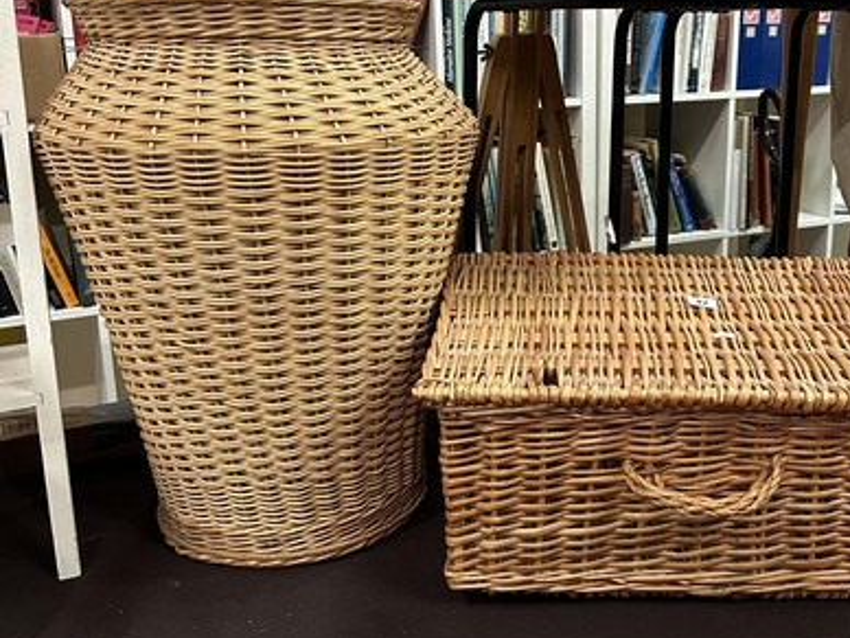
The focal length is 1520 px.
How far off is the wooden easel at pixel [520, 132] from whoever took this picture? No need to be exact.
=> approximately 77 in
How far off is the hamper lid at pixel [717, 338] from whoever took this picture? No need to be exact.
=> approximately 59 in
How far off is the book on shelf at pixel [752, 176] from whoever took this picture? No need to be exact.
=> approximately 125 in
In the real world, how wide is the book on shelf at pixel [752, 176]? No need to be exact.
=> approximately 1 in
